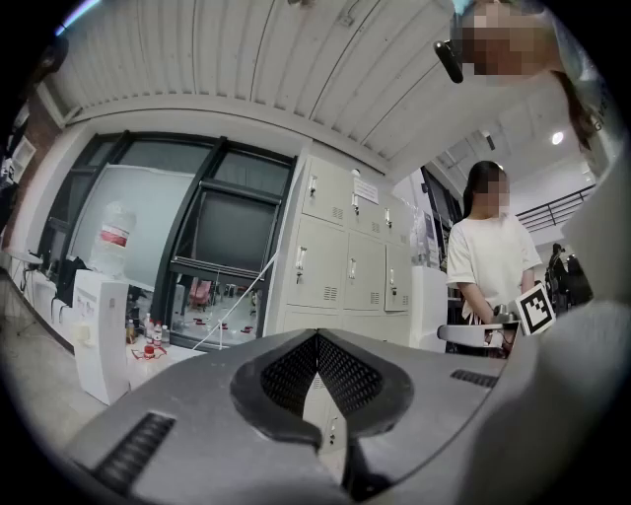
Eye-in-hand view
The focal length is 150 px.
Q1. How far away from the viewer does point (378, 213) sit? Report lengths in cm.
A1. 98.2

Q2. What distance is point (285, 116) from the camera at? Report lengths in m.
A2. 1.357

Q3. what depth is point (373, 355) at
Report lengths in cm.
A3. 6.7

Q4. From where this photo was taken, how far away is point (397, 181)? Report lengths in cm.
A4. 188.4

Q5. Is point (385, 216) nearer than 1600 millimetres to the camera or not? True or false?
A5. true

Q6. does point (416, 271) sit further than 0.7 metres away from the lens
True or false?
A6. true

